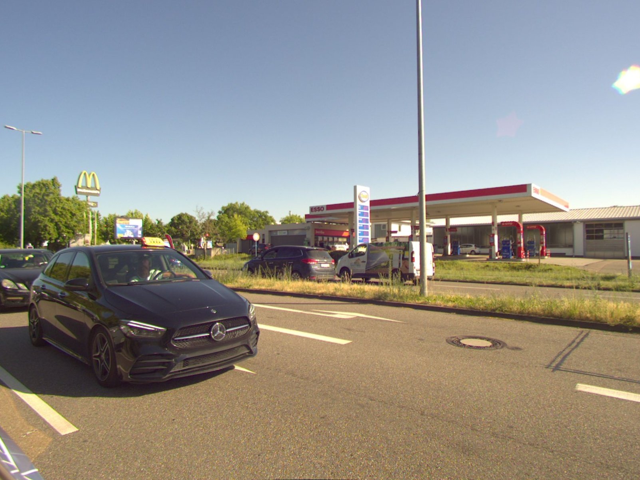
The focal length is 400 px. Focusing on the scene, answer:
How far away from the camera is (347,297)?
10.6 metres

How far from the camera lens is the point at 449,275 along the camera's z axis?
55.9ft

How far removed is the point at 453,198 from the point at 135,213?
2241 inches

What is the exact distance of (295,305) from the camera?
1003 centimetres

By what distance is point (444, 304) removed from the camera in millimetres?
9019

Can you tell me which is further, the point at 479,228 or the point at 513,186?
the point at 479,228

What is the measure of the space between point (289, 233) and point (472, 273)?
3550 centimetres

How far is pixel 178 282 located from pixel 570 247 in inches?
2163

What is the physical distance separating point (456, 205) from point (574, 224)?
21.6m

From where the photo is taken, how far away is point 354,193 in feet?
103

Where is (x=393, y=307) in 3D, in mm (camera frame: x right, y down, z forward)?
(1732, 1548, 9488)

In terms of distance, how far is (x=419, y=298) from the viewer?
9616 mm

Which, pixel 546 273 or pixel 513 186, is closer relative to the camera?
pixel 546 273

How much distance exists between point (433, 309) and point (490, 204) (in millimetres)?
30380

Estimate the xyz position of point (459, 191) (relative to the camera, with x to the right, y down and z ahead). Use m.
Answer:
(11.99, -4.04, 34.65)

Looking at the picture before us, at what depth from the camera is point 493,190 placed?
32.8m

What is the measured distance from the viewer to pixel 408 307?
932cm

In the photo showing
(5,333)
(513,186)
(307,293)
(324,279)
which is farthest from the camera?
(513,186)

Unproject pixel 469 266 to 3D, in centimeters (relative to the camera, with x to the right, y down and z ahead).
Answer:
(1138, 194, 3064)

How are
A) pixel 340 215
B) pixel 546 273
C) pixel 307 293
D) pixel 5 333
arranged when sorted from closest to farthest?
pixel 5 333, pixel 307 293, pixel 546 273, pixel 340 215

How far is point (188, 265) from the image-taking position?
5.81 metres

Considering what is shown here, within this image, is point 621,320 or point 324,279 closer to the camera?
point 621,320

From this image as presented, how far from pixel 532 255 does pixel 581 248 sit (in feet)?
38.2
